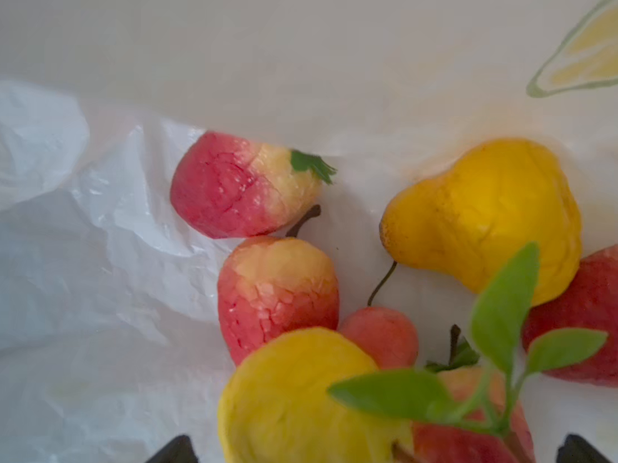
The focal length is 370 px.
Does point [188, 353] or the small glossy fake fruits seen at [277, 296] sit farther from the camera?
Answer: point [188, 353]
